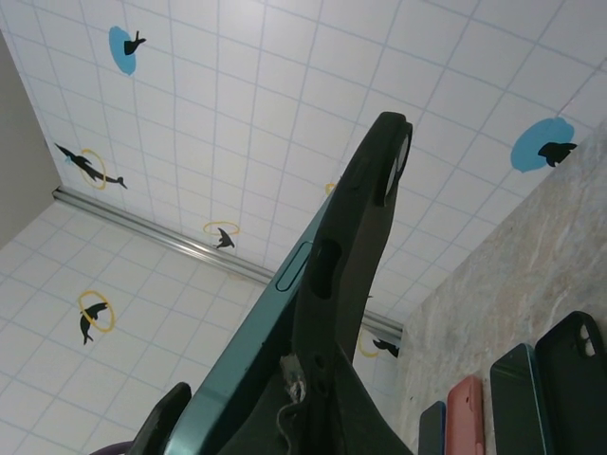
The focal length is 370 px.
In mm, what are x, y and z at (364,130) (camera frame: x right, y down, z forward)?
(89, -151, 573)

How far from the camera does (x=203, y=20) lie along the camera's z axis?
53.0 cm

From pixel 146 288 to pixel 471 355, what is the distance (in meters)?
0.706

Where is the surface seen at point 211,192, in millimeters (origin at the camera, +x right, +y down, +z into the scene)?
(-206, -75, 797)

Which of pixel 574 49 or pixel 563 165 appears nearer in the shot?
pixel 574 49

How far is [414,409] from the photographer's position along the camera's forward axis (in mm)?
633

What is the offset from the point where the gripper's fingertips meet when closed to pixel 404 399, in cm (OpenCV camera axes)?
(18.1, 28.8, 59.8)

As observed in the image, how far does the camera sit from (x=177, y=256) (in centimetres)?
93.9

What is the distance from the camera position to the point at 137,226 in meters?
0.939

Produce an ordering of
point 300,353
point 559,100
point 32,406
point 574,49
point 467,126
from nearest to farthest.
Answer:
point 300,353
point 574,49
point 559,100
point 467,126
point 32,406

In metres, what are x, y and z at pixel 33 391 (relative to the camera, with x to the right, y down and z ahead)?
(-0.522, 0.313, 0.701)

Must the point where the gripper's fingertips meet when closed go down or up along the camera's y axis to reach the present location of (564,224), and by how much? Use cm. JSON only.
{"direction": "up", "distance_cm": 3.9}

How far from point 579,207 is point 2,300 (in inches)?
41.13

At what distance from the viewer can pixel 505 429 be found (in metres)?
0.377

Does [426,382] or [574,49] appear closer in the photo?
[574,49]

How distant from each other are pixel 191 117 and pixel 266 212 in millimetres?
240

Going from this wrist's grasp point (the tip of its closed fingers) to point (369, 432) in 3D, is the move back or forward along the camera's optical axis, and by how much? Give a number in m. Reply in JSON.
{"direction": "back", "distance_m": 0.039}

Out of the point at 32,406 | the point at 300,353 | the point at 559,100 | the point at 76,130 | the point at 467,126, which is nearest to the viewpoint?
the point at 300,353

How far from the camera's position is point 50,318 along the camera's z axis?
78.5 cm

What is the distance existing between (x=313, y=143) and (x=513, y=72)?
301 mm

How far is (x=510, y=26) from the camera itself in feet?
1.367

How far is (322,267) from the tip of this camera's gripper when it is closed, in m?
0.025

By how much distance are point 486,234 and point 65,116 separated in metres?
0.861

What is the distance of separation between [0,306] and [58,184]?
1.071ft

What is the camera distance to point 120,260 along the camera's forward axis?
898 mm

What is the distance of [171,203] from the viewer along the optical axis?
2.839 feet

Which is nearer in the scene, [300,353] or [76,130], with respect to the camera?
[300,353]
